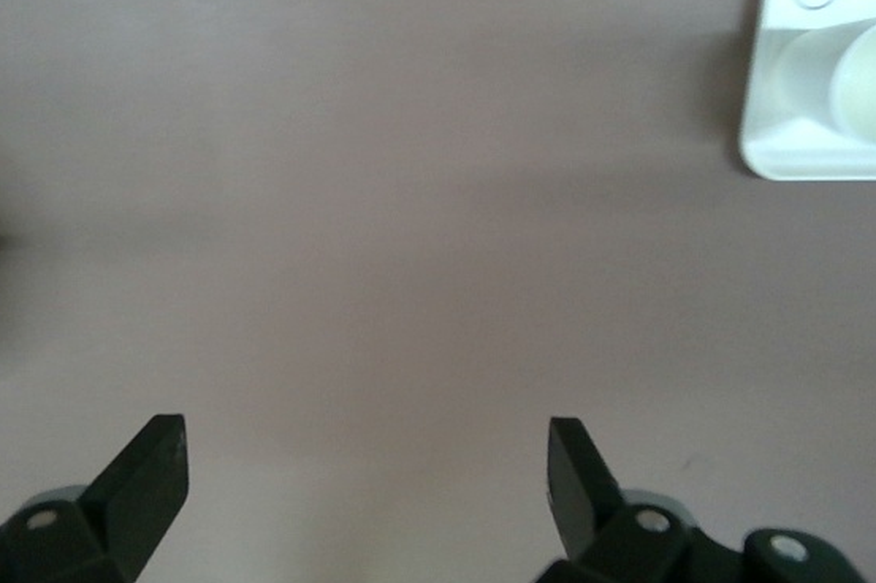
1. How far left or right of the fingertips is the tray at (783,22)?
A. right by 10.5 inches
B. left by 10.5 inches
A.
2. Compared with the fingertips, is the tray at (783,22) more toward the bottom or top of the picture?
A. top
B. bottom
A.
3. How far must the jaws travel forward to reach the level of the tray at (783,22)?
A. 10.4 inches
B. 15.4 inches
A.
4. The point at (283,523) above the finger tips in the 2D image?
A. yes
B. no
B.
